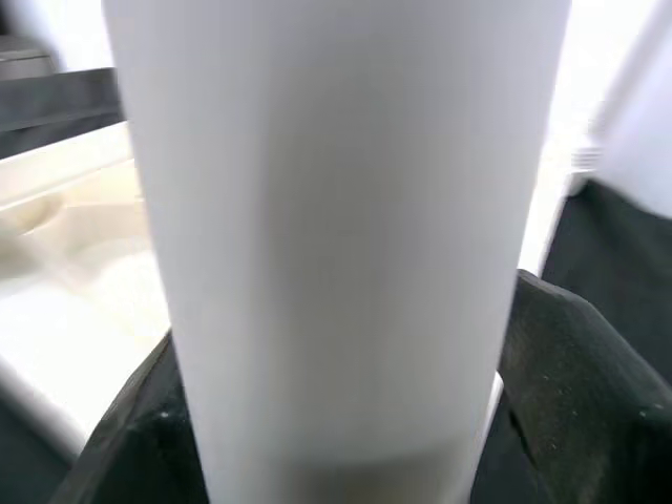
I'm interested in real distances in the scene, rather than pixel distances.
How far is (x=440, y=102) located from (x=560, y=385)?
1.90 inches

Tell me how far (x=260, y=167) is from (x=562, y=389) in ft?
0.182

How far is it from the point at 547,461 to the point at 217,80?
0.072 metres

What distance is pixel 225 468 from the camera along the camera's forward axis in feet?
0.204

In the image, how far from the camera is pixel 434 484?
64 millimetres

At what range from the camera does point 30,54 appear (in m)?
0.840

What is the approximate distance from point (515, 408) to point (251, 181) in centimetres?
6.4

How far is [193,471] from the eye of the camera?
6.2cm

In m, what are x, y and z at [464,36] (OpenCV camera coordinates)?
(0.012, -0.020, 0.041)

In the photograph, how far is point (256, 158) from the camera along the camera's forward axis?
0.046 meters

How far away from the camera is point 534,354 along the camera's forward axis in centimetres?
7.1

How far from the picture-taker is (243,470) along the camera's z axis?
0.200 feet

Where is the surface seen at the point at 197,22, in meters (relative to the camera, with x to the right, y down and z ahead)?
(-0.013, -0.022, 0.041)

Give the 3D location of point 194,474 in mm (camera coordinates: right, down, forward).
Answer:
(-21, 34, 63)

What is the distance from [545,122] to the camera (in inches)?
2.17

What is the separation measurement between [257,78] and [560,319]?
0.187 ft

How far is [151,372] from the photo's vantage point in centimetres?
6.6
